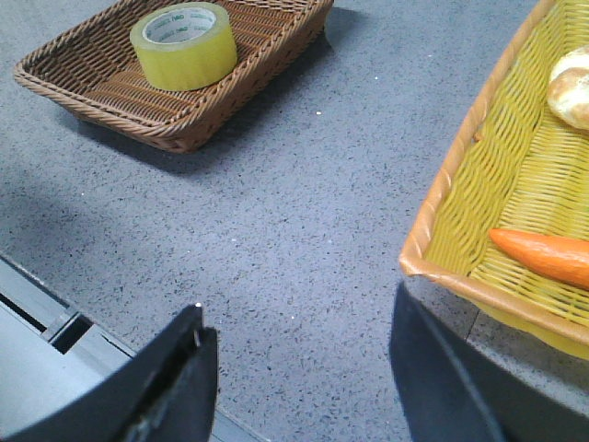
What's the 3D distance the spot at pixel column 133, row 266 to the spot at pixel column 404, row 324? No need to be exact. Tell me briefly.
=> Estimated: 0.31 m.
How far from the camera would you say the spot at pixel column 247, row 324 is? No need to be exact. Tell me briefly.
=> About 0.33 m from the camera.
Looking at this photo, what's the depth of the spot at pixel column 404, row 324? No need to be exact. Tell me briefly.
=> About 0.10 m from the camera.
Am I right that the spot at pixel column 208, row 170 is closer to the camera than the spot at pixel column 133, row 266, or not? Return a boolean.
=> false
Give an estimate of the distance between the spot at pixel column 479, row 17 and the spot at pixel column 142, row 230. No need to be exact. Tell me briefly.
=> Around 0.48 m, point to point.
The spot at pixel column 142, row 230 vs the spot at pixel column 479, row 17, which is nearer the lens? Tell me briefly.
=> Looks like the spot at pixel column 142, row 230.
